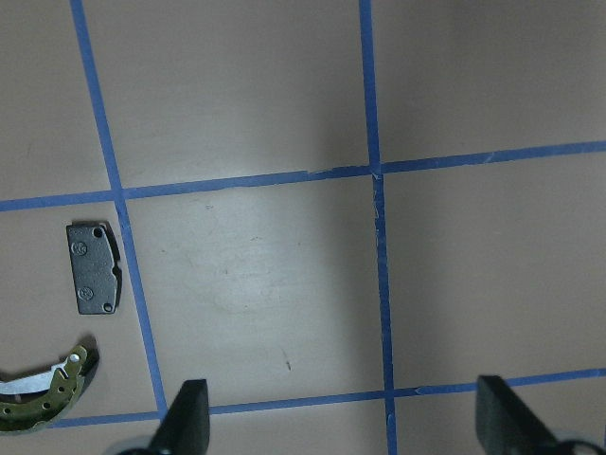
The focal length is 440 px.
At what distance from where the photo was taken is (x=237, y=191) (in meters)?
0.408

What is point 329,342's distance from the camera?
449 millimetres

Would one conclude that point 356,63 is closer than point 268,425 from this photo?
Yes

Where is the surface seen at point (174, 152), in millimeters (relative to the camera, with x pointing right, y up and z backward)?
(-119, 70, -398)

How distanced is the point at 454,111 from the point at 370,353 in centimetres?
25.0

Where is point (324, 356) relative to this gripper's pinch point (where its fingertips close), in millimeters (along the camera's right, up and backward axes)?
(7, -74, -293)

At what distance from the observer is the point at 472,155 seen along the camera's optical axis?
402 mm

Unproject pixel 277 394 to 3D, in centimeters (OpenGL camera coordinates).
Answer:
(-2.9, -17.5, -46.4)

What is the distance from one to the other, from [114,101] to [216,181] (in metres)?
0.112

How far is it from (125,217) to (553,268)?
0.417 meters

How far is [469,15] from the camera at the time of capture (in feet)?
1.222

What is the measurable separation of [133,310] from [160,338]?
0.129 ft

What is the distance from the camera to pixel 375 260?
42.7cm

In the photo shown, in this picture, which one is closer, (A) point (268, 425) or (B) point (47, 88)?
(B) point (47, 88)

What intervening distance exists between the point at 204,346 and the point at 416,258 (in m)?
0.230

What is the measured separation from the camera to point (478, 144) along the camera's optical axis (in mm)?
400

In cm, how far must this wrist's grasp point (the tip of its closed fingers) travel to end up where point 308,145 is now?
27.3

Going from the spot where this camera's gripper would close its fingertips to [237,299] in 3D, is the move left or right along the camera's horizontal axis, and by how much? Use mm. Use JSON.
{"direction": "left", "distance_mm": 80}

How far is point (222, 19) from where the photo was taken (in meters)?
0.371

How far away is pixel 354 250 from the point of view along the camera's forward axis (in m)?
0.424

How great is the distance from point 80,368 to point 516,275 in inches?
17.22

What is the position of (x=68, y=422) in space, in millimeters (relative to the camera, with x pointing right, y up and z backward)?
(-254, -207, -469)

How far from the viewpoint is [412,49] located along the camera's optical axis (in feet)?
1.242

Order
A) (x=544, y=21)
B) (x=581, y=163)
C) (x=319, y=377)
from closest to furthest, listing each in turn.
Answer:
(x=544, y=21)
(x=581, y=163)
(x=319, y=377)

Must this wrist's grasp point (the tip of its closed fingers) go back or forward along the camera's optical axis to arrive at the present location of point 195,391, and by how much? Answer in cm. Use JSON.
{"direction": "back", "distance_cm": 2.6}

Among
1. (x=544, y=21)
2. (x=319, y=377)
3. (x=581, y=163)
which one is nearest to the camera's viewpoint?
(x=544, y=21)

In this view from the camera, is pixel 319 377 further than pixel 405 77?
Yes
